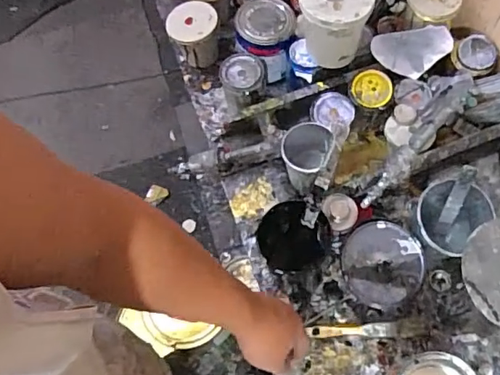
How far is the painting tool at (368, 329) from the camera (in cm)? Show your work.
Opposite edges: (307, 334), (429, 327)
Actual size parallel to the image plane ≈ 18.2 cm
Size in the image = √((429 - 307)² + (334 - 327)²) = 122 px
Focal length ≈ 500 px
Distance from the camera = focal length · actual size / size in the image = 500 · 18.2 / 122 = 74.6 cm
